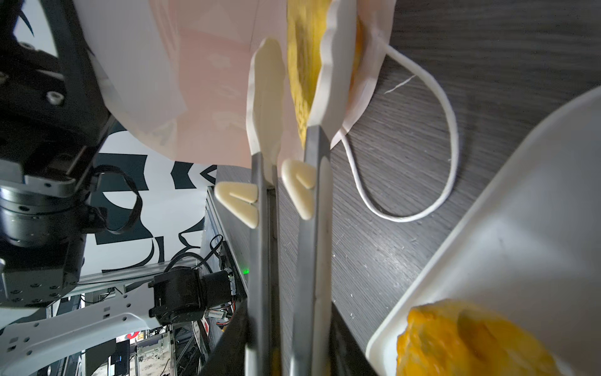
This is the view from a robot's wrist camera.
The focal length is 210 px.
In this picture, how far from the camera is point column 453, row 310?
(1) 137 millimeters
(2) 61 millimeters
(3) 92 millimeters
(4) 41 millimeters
3

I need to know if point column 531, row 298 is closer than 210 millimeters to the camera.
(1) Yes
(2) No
1

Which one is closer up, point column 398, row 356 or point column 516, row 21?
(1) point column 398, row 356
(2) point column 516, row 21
2

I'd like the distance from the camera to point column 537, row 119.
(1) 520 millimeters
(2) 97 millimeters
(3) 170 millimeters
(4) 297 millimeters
2

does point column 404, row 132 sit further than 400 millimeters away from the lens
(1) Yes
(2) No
2

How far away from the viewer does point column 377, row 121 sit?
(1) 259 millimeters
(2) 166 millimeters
2

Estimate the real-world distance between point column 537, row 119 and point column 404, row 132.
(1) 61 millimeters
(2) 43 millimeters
1

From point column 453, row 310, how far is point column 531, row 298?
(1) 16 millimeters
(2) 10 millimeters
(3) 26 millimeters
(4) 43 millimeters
4

